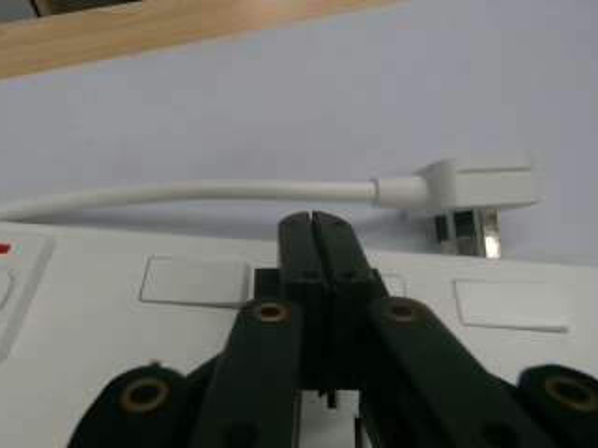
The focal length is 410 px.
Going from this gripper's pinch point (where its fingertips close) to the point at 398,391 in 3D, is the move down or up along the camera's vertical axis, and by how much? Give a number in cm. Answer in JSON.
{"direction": "down", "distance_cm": 1.8}

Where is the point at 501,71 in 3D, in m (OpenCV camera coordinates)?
(0.109, -0.082, 0.226)

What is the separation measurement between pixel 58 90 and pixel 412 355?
20.1cm

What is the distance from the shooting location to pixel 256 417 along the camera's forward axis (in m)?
0.05

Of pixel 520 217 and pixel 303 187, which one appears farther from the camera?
pixel 520 217

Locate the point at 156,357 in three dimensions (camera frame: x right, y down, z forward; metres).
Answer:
(-0.036, 0.034, 0.099)

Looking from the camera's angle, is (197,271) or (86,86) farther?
(86,86)

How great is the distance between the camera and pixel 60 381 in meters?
0.09

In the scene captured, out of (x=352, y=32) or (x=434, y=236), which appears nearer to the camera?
(x=434, y=236)

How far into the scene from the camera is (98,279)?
110 mm

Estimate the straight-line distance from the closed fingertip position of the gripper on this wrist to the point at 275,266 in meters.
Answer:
0.01

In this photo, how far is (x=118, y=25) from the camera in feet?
0.85

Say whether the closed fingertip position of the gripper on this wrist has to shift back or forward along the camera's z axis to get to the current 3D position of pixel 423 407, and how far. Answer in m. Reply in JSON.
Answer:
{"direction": "back", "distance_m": 0.059}

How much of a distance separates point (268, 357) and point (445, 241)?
0.10m

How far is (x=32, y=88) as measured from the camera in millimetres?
187

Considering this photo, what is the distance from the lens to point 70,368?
9.6cm

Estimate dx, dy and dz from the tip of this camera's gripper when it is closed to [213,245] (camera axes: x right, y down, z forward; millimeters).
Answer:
(-27, -1, 5)

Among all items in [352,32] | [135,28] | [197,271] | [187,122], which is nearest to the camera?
[197,271]

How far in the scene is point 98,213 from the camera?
151mm

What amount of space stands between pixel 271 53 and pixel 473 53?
11.3cm

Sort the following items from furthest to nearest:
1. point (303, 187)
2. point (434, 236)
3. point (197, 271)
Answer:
point (434, 236) → point (303, 187) → point (197, 271)

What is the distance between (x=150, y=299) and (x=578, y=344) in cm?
11.6

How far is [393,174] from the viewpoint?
0.18m

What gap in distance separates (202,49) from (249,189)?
122 mm

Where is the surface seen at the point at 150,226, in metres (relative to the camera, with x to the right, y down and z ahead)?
(-0.056, 0.001, 0.150)

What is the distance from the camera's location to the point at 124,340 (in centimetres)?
10.1

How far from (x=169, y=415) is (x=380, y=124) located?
0.552ft
